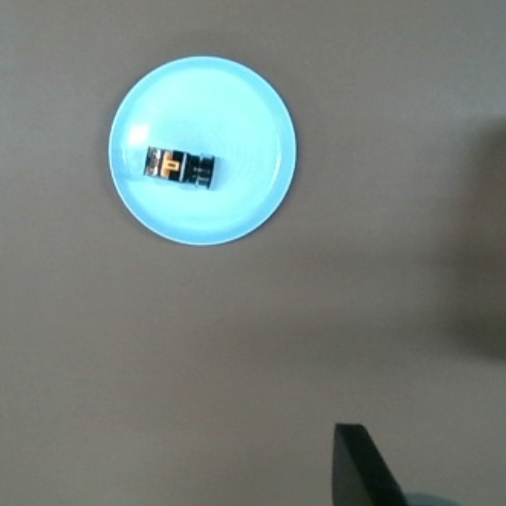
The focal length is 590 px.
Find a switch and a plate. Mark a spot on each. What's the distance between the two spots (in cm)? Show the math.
Switch: pixel (179, 165), depth ≈ 56.8 cm
Plate: pixel (207, 214), depth ≈ 60.8 cm
Gap in the image plane ≈ 5.3 cm
Depth gap = 60.8 - 56.8 = 4.0 cm
Total distance = sqrt(gap in the image plane^2 + depth gap^2) = sqrt(5.3^2 + 4.0^2) = 6.6 cm
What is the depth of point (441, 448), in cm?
63.8
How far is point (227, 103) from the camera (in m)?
0.596
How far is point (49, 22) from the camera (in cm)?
59.4
